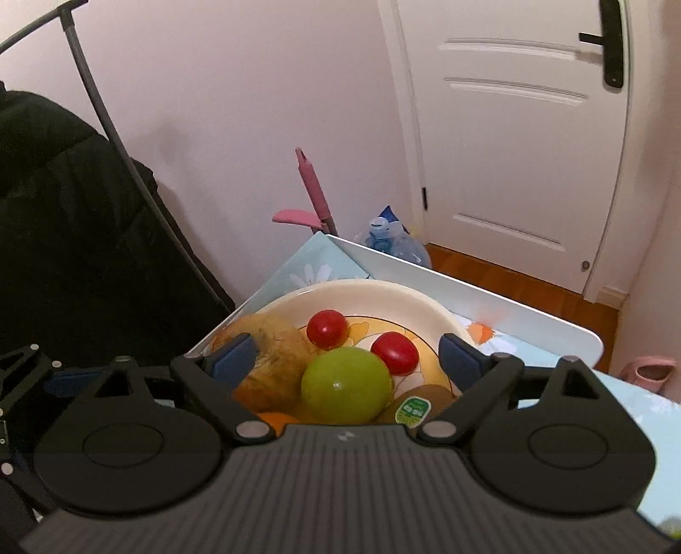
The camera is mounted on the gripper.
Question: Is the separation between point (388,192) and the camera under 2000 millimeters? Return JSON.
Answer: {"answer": true}

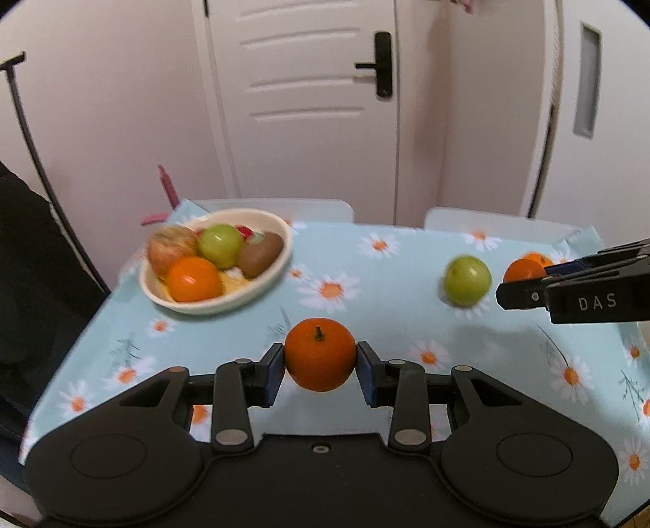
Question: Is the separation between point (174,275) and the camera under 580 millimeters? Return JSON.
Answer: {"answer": true}

